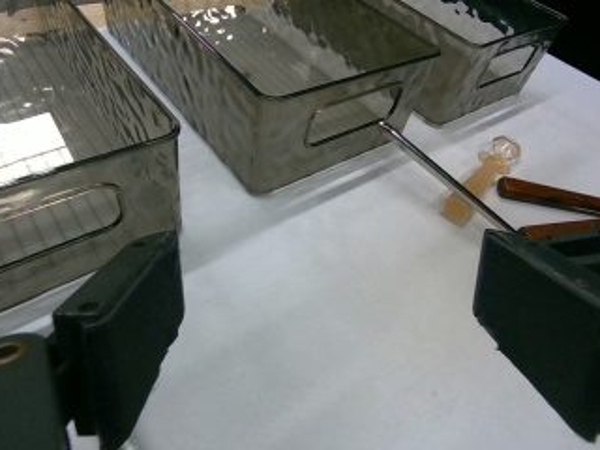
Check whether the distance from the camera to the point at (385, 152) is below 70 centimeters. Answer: yes
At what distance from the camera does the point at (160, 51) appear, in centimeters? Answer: 29.7 centimeters
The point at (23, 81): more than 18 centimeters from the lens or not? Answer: yes
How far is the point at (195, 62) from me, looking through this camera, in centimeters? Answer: 25.9 centimeters
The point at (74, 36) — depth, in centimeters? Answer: 26.9 centimeters
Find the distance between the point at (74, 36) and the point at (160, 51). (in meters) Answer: 0.056 meters
